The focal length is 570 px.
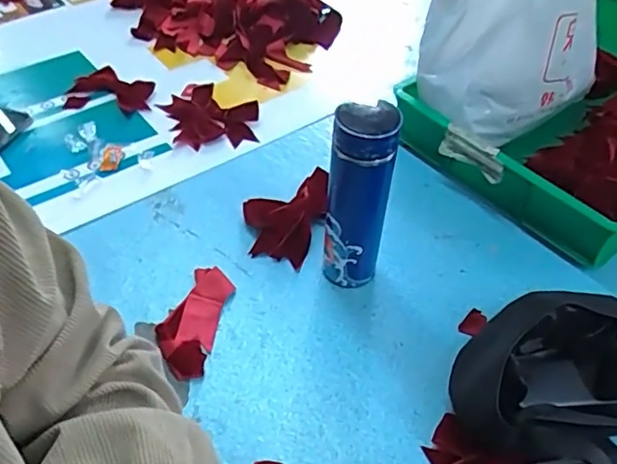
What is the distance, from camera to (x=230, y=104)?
0.901 meters

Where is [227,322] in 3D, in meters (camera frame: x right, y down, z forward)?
(-0.089, 0.101, 0.631)

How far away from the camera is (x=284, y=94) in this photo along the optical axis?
3.014 ft

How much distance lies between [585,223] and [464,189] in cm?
16.8

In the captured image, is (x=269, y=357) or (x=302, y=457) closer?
(x=302, y=457)

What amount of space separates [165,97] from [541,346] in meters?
0.658

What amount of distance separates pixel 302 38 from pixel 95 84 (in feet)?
1.192

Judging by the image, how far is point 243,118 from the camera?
2.846 feet

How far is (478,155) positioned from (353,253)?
23.3 centimetres

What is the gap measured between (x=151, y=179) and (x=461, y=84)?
438mm

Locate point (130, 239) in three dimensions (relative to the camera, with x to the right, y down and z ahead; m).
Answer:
(-0.220, 0.009, 0.704)

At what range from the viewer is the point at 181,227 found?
72.8cm

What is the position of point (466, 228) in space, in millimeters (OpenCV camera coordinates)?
(205, -5, 739)

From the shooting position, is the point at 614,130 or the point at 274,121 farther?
the point at 274,121

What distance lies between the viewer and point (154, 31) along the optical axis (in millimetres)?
1007

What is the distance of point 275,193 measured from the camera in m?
0.773

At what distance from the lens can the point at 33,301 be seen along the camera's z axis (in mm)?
241

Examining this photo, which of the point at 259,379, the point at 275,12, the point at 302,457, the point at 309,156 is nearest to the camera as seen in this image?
the point at 302,457

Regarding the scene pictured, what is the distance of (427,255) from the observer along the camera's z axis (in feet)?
2.301

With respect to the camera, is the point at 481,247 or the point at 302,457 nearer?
the point at 302,457

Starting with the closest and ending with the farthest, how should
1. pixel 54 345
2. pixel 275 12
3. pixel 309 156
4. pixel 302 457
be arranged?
pixel 54 345 → pixel 302 457 → pixel 309 156 → pixel 275 12

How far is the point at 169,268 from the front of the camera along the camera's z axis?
680 millimetres

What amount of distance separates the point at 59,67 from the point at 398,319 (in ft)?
2.297
